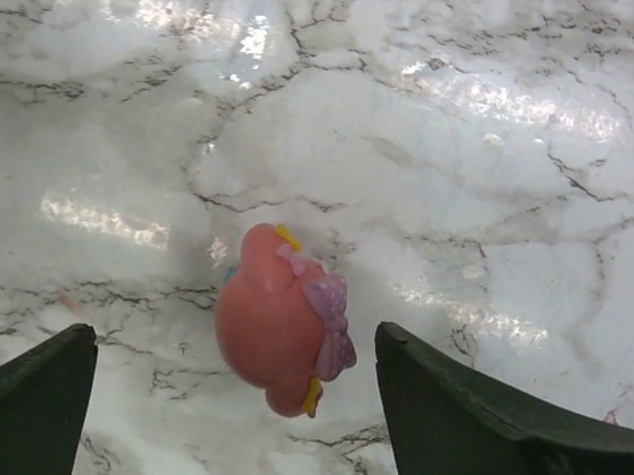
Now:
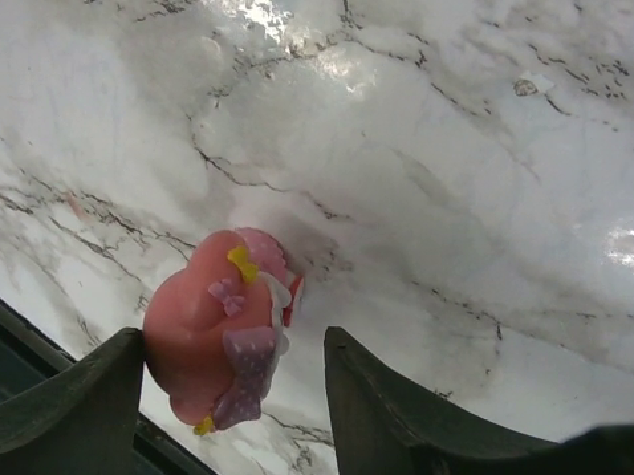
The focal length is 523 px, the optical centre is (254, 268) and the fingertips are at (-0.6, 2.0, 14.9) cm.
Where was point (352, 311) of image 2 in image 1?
[364, 287]
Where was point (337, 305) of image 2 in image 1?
[351, 288]
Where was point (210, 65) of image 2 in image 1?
[196, 118]
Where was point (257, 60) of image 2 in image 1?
[238, 102]
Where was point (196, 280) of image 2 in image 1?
[259, 257]
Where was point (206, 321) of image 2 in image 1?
[283, 283]
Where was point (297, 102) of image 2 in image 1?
[278, 125]
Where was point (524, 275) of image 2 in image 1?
[481, 197]
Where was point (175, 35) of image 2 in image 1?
[161, 102]
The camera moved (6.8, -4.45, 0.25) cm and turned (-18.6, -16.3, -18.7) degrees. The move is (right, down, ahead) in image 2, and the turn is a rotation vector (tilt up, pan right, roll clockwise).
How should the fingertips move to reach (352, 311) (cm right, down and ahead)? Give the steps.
Match in image 1: (364, 287)
Lens distortion: small
Without the rotation = (364, 287) rotated by (18.6, 16.3, 18.7) degrees = (555, 175)
Parallax in x = 555 - 352 = 203 px
Pixels from centre = 555 - 254 = 301 px
Depth = (focal length * move right - pixels from centre * move ahead) / parallax = (523 * 6.8 - 301 * 0.25) / 203 = (3556.4 - 75.25) / 203 = 3481.15 / 203 = 17.1 cm
Right of the camera = (x - centre x) * depth / focal length = (352 - 254) * 17.1 / 523 = 3.2 cm
Down from the camera = (y - centre y) * depth / focal length = (311 - 268) * 17.1 / 523 = 1.4 cm
Offset = (right, down, depth) - fingertips = (3.2, 1.4, 17.1) - (-0.6, 2.0, 14.9) = (3.8, -0.6, 2.2) cm
Would the fingertips close on that exact spot? no
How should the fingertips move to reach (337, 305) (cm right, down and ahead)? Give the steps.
Match in image 1: (351, 288)
Lens distortion: small
Without the rotation = (351, 288) rotated by (18.6, 16.3, 18.7) degrees = (539, 171)
Parallax in x = 539 - 337 = 202 px
Pixels from centre = 539 - 254 = 285 px
Depth = (focal length * move right - pixels from centre * move ahead) / parallax = (523 * 6.8 - 285 * 0.25) / 202 = (3556.4 - 71.25) / 202 = 3485.15 / 202 = 17.3 cm
Right of the camera = (x - centre x) * depth / focal length = (337 - 254) * 17.3 / 523 = 2.7 cm
Down from the camera = (y - centre y) * depth / focal length = (305 - 268) * 17.3 / 523 = 1.2 cm
Offset = (right, down, depth) - fingertips = (2.7, 1.2, 17.3) - (-0.6, 2.0, 14.9) = (3.3, -0.8, 2.4) cm
Would the fingertips close on that exact spot? no
